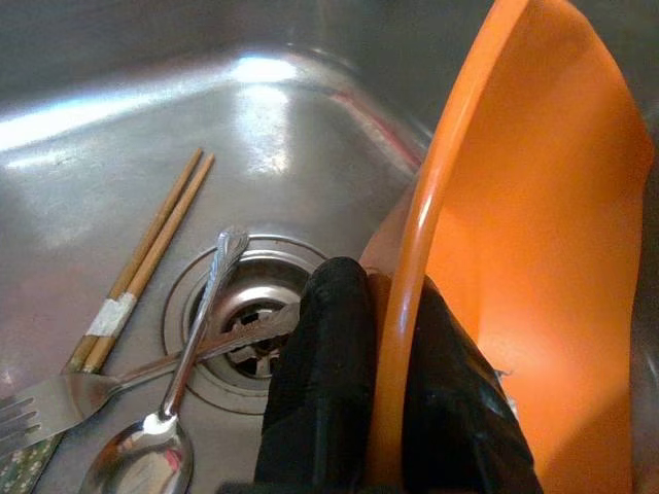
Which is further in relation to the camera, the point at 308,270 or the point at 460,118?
the point at 308,270

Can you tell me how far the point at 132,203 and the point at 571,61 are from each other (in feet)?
0.763

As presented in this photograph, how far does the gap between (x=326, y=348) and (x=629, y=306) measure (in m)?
0.156

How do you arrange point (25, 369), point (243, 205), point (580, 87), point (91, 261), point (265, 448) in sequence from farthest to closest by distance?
point (243, 205), point (91, 261), point (25, 369), point (580, 87), point (265, 448)

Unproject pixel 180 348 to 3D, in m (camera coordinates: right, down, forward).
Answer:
(-0.080, 0.052, 0.217)

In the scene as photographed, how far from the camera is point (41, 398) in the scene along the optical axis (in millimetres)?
183

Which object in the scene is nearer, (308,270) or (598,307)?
(598,307)

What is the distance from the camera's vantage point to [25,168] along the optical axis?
242mm

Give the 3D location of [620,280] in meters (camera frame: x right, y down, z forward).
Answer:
(0.114, 0.012, 0.165)

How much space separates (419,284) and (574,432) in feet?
0.463

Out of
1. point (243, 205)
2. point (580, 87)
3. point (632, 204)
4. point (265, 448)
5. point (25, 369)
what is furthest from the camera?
point (243, 205)

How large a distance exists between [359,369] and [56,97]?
10.75 inches

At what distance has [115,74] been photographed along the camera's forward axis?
259mm

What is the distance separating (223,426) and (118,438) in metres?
0.046

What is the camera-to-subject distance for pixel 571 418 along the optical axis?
161 millimetres

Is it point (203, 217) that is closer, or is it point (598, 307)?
point (598, 307)

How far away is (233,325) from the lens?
0.781 feet

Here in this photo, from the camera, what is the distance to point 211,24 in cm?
27.0

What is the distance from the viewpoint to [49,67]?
23.5cm

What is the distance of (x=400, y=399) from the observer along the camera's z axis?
6.1 cm

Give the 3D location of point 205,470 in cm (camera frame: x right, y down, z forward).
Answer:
(-5.8, 10.0, 18.7)

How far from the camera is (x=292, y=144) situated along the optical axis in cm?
29.9

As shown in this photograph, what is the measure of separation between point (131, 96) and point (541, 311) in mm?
269
